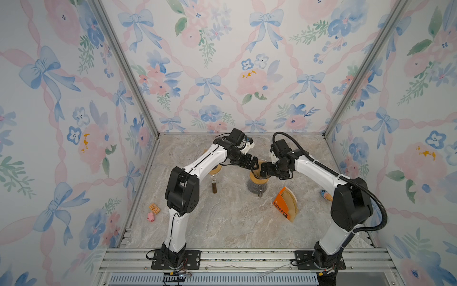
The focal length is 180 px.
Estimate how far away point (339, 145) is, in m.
1.151
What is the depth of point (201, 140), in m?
1.217
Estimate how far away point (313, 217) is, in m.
0.882
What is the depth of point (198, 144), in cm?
119.4
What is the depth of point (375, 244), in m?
0.848
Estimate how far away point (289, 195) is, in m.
0.854
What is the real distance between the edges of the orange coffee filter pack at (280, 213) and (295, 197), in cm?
10.8
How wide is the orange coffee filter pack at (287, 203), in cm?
14.4
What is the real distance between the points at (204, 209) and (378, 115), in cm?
95.9
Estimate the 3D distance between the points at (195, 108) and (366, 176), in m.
1.033
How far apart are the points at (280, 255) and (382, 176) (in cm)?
58.6
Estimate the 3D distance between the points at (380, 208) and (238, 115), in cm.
89.7
